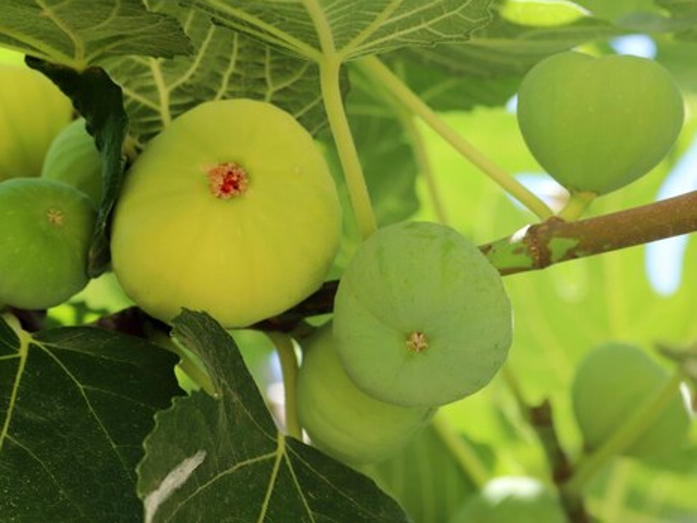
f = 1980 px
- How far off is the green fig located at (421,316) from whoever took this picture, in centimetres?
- about 38.9 cm
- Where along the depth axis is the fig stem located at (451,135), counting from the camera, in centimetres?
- about 46.2 cm
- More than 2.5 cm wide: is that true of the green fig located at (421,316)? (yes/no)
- yes
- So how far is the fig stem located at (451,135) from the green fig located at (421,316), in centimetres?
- about 8.4 cm
